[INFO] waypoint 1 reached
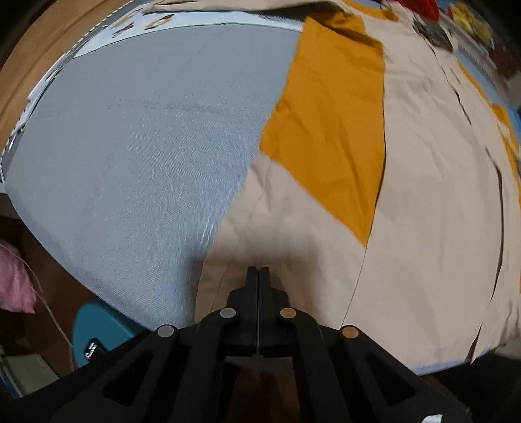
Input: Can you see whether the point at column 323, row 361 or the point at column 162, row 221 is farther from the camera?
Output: The point at column 162, row 221
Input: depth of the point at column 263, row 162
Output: 13.2 cm
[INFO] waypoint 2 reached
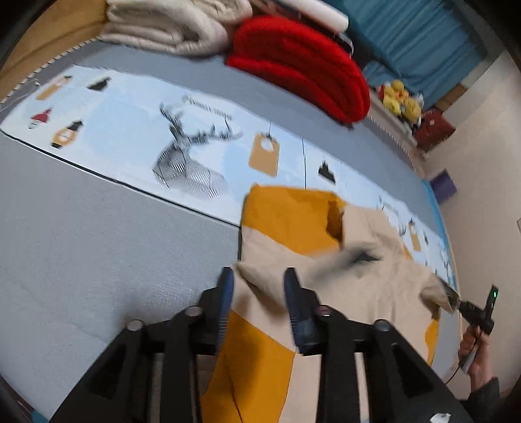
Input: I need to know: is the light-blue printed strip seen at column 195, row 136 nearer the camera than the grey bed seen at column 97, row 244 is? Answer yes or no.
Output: No
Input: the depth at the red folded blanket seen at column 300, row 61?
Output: 49.4 cm
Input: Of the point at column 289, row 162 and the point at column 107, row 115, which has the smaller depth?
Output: The point at column 107, row 115
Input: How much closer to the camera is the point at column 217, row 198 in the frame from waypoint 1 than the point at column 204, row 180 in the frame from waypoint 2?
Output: 16.3 cm
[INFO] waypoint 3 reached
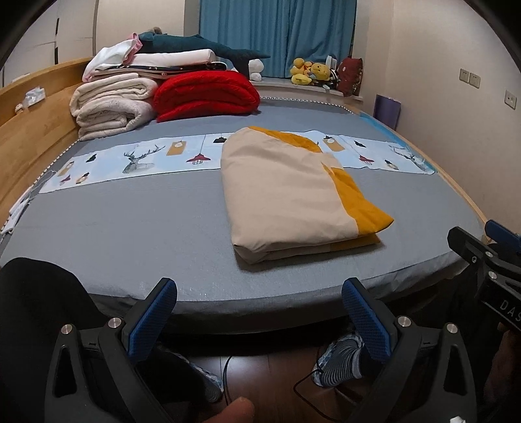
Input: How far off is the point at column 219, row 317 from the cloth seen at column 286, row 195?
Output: 22.8 cm
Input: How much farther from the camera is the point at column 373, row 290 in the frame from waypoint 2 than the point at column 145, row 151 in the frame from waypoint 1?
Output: 13.8 cm
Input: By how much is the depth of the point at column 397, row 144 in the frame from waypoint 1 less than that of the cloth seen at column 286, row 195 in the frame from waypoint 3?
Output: 20.8 cm
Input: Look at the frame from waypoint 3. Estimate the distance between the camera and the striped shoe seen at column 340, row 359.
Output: 37.2 cm
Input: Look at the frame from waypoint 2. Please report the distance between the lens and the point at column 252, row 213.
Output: 27.6 cm
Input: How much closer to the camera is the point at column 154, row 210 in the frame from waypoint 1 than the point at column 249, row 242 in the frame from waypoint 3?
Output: 14.7 cm
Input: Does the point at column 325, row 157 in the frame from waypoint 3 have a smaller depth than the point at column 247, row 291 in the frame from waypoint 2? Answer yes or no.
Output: No
